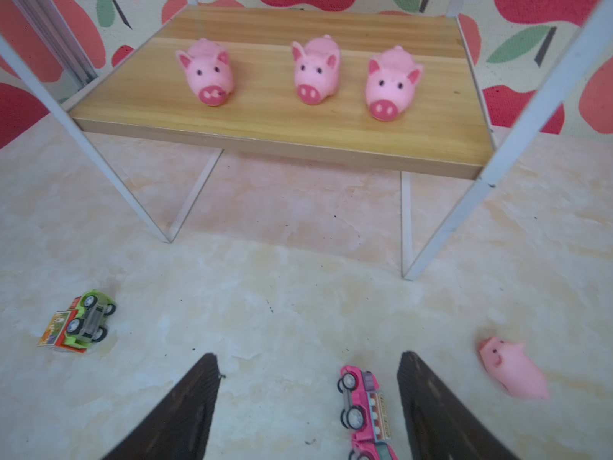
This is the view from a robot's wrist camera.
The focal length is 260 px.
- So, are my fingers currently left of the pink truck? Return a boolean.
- True
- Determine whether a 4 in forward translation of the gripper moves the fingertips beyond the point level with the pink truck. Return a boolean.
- True
